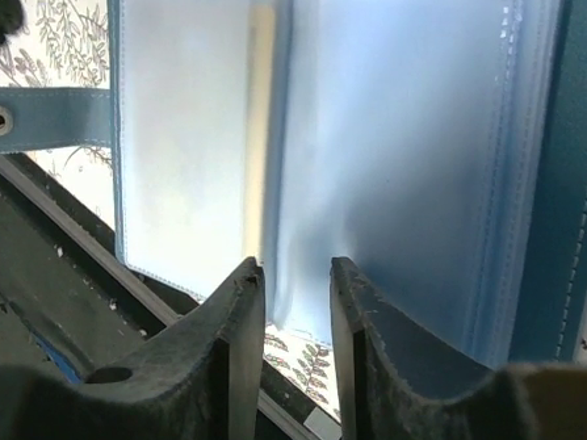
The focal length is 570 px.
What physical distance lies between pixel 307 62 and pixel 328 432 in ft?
0.406

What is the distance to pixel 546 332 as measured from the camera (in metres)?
0.121

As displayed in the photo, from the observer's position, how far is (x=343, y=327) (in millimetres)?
118

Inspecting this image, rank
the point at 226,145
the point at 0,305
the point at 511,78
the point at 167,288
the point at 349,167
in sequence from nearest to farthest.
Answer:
the point at 511,78 → the point at 349,167 → the point at 226,145 → the point at 167,288 → the point at 0,305

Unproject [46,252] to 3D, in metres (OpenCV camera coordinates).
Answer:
(-0.125, 0.016, 0.289)

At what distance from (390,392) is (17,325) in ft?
1.013

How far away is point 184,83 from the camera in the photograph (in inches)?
6.52

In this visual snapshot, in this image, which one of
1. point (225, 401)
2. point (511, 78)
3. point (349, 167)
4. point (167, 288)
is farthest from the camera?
point (167, 288)

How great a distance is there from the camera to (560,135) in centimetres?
11.0

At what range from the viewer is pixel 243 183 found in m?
0.163

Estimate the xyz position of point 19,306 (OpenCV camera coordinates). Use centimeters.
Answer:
(-15.5, 4.9, 32.3)

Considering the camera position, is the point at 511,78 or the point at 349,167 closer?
the point at 511,78

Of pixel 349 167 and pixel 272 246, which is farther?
pixel 272 246

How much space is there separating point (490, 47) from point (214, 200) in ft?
0.297

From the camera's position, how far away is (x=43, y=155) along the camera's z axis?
27.4cm

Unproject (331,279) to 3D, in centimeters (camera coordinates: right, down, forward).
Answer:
(1.0, 1.5, 14.2)

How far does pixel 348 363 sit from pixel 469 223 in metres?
0.042

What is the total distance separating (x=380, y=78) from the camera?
5.07 inches

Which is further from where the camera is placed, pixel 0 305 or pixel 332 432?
pixel 0 305

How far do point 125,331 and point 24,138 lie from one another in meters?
0.106

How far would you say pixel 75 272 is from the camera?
27.2cm

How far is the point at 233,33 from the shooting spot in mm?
151

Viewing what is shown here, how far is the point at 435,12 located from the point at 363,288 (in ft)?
0.197
